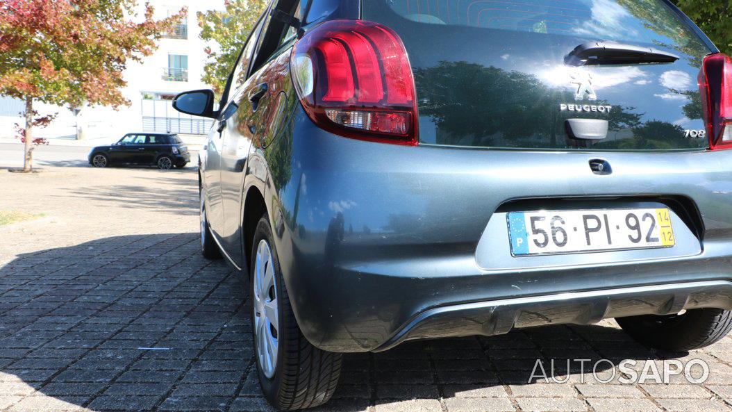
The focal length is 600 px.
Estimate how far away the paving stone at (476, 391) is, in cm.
250.2
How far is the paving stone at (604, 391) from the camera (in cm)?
251.2
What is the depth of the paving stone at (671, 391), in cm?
250.2
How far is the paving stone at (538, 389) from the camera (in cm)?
251.0
